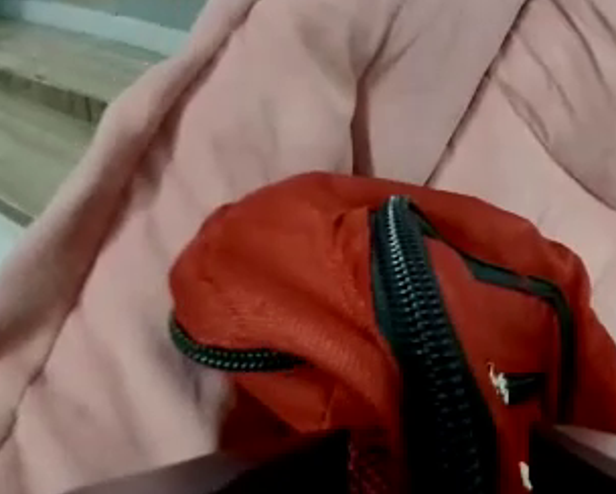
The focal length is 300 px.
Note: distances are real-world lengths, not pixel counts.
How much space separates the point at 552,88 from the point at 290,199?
0.257 metres

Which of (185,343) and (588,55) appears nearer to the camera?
(185,343)

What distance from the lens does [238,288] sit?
0.373 ft

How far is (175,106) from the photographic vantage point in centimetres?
12.7

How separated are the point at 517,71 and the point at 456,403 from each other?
0.284 m

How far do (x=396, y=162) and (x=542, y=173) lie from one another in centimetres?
15.7

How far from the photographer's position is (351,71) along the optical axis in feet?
0.531

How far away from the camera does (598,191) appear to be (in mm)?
213

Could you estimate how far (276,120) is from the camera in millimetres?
144

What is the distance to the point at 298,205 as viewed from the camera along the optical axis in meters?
0.126

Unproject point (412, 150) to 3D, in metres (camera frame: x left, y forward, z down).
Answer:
(-0.074, 0.218, -0.074)

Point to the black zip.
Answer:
(428, 424)

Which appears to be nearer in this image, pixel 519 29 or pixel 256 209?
pixel 256 209

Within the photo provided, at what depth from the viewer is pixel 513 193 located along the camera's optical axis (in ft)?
0.784

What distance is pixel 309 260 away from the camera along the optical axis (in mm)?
114

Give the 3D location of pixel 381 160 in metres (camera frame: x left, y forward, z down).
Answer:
(-0.048, 0.208, -0.061)

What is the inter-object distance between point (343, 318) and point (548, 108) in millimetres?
271

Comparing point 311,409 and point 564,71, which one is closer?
point 311,409
